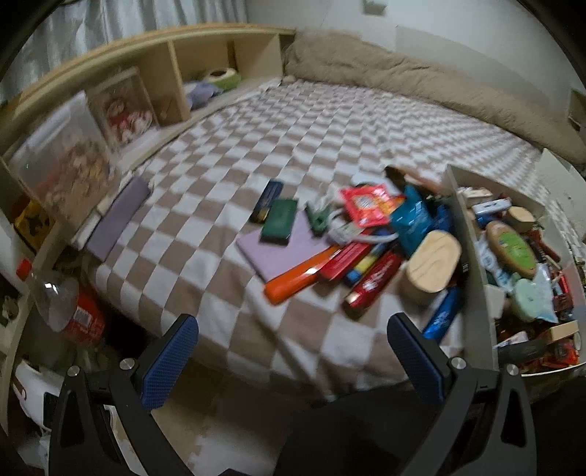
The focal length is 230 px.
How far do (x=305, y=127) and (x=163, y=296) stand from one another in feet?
1.463

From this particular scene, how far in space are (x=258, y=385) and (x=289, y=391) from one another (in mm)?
30

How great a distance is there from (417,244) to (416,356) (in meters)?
0.169

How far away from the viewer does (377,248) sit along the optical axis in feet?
0.702

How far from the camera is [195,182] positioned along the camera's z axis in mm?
311

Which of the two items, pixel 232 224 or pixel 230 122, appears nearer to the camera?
pixel 232 224

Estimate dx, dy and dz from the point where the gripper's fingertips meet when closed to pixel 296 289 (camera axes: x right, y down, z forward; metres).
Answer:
(0.005, -0.002, 0.062)

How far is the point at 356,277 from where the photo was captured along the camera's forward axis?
0.194 metres

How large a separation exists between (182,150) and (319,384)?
466 mm

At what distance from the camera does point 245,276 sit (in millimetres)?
203

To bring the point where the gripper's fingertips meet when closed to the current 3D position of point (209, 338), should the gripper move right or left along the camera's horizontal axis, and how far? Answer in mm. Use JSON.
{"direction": "left", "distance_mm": 72}

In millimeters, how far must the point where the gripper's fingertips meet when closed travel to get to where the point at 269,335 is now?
60

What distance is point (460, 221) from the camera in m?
0.210

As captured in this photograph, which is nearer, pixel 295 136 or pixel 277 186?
pixel 277 186

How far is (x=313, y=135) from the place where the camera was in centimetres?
42.8

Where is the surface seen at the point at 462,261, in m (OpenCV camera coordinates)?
(0.181, 0.010, 0.187)

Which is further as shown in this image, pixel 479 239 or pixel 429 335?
pixel 479 239

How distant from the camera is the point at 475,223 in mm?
231

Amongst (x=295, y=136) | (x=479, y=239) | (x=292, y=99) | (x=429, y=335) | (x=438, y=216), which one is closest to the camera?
(x=429, y=335)

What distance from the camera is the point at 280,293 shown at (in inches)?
7.38

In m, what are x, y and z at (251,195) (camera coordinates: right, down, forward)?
(-0.052, -0.073, 0.285)

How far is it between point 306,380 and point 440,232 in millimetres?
201

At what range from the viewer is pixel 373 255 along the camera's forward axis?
21.0cm

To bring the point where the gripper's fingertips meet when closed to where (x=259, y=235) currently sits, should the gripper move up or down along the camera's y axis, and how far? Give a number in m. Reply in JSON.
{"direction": "up", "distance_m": 0.051}

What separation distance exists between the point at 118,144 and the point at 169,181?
10.56 inches

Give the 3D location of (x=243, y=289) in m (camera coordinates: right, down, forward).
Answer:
(-0.042, 0.034, 0.195)

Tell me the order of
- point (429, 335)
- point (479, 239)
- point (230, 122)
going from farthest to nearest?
point (230, 122) → point (479, 239) → point (429, 335)
